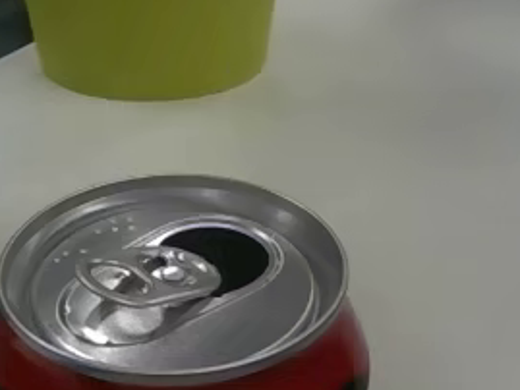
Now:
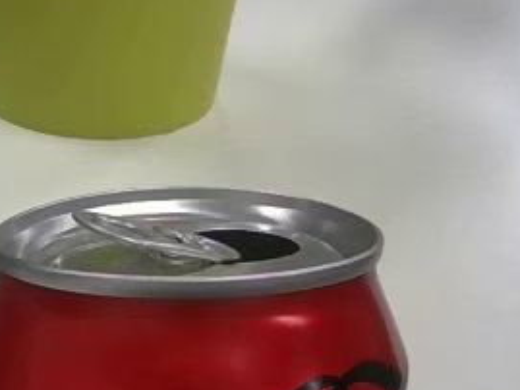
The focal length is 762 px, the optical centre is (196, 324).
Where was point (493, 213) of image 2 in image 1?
out of view
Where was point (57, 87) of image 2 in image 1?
[113, 54]
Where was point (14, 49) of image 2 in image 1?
[73, 20]
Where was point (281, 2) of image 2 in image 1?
out of view
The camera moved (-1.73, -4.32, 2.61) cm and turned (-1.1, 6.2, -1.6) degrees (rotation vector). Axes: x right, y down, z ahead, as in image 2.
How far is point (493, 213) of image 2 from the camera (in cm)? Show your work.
In image 1: out of view, so can't triangulate
Estimated depth: about 42.9 cm
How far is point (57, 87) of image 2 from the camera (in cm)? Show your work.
In image 1: (113, 54)
Lens distortion: small
Without the rotation = (113, 54) rotated by (1.1, -6.2, 1.6) degrees = (35, 29)
Parallax in y = 29 - 87 = -58 px
Pixels from centre = 29 - 324 = -295 px
Depth = (focal length * move down - pixels from centre * move ahead) / parallax = (762 * (-4.32) - (-295) * 2.61) / (-58) = (-3291.84 - (-769.95)) / (-58) = -2521.89 / (-58) = 43.5 cm
